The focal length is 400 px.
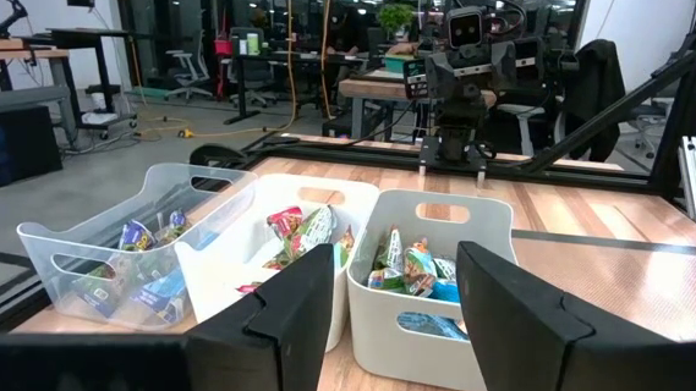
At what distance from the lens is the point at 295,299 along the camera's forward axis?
7.2 cm

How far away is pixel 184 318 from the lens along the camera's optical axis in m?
0.336

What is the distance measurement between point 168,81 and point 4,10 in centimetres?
140.0

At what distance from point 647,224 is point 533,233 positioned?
0.190m

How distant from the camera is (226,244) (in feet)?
1.259

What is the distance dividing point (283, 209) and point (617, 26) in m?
3.969

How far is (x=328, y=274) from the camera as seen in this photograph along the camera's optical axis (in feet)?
0.298

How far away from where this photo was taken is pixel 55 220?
2.169 metres

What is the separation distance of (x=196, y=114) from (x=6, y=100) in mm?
1571

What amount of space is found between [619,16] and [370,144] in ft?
11.802

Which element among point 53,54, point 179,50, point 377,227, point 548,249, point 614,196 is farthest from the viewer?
point 179,50

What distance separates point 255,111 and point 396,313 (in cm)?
400.7

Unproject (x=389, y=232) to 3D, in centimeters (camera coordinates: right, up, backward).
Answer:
(4.6, -4.1, -43.8)

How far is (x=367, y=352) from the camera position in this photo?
28.1cm

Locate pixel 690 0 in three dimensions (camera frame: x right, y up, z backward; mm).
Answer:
(2830, 1612, -3128)

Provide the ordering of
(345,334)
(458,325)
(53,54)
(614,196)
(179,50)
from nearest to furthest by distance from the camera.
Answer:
(458,325), (345,334), (614,196), (53,54), (179,50)

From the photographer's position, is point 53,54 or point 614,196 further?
point 53,54

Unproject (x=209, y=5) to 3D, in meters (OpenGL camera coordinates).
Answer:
(-1.352, 1.866, -3.904)

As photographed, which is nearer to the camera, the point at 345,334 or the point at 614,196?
the point at 345,334

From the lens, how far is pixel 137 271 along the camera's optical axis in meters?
0.311

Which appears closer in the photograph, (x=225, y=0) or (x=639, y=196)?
(x=639, y=196)

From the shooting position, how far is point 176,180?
1.608 ft

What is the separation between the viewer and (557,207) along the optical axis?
23.36 inches
